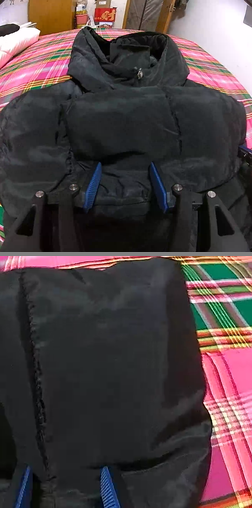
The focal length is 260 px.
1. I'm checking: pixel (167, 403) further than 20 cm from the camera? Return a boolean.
False
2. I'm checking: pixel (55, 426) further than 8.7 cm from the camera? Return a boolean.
True
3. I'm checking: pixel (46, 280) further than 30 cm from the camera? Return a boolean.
False
